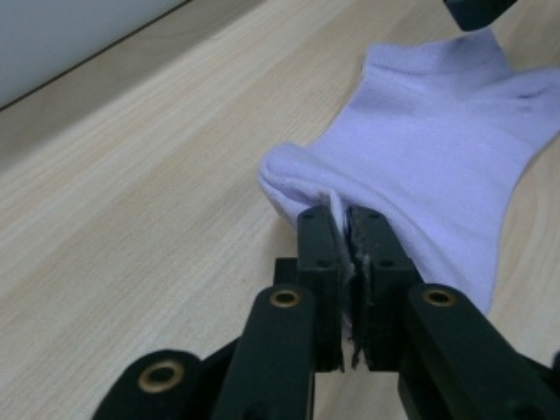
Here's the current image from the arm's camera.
depth of point (513, 191): 16.0cm.
Distance (point (546, 153), point (102, 286)): 20.0cm.
point (326, 114) depth value: 18.1cm.
depth of point (102, 286): 13.6cm.
true distance point (244, 179) to point (228, 100): 4.7cm.
